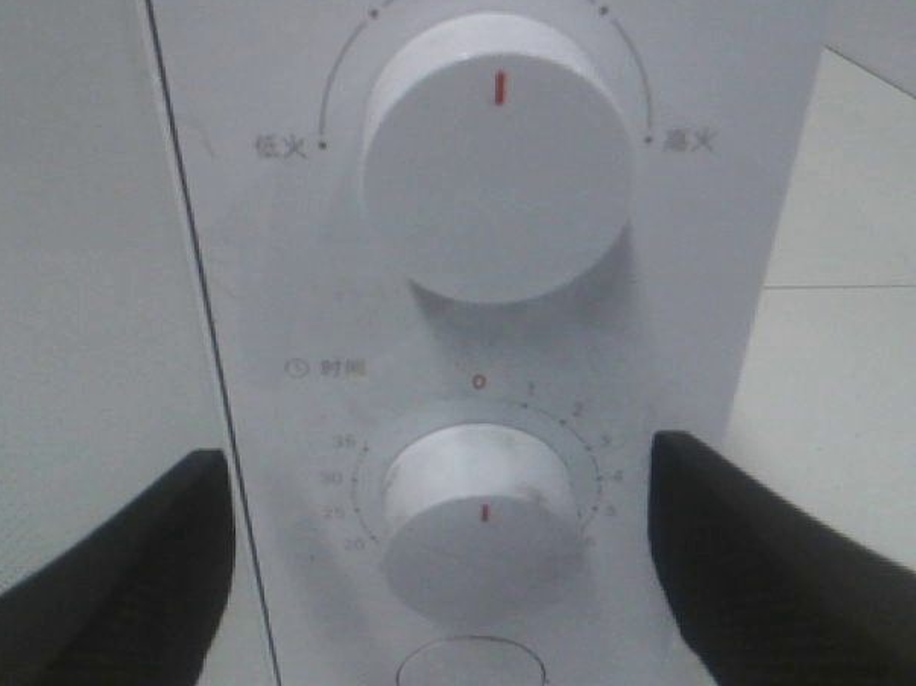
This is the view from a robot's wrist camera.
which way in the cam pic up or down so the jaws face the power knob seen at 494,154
up
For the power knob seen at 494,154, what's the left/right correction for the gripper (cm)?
right: 0.3 cm
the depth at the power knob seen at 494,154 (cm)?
9.8 cm
